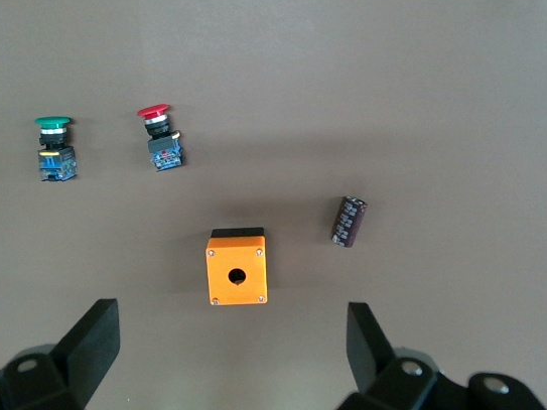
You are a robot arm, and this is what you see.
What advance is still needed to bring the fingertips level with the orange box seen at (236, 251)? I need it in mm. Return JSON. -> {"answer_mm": 306}
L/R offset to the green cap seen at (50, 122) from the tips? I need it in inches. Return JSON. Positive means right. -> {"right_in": -9}
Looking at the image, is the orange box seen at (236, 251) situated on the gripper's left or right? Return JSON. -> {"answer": "left"}
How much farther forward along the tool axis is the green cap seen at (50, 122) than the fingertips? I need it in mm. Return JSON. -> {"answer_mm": 311}
